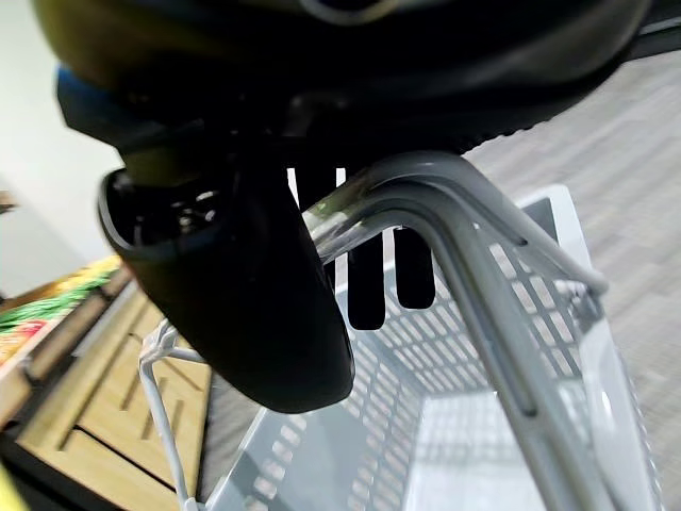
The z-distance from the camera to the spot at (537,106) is 63mm.
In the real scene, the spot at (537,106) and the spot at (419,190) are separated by 27mm, point to point.
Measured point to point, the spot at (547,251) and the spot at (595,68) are 81mm apart.
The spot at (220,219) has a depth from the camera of 52mm.
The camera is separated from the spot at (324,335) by 66mm.
